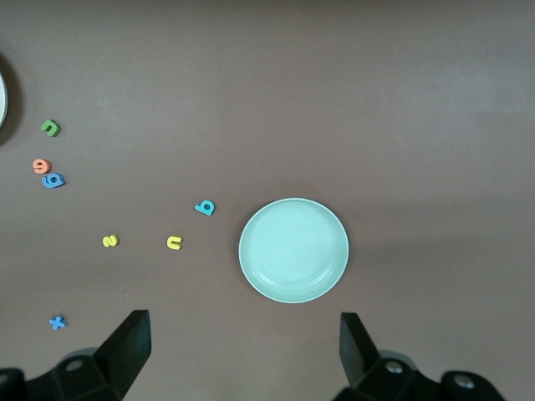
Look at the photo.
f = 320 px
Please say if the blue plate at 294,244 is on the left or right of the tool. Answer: right
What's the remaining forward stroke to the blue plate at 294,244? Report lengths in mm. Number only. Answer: 433
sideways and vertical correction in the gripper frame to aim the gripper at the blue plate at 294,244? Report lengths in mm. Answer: 62 to the right; 70 down
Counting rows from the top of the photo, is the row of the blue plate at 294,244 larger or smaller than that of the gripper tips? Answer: smaller
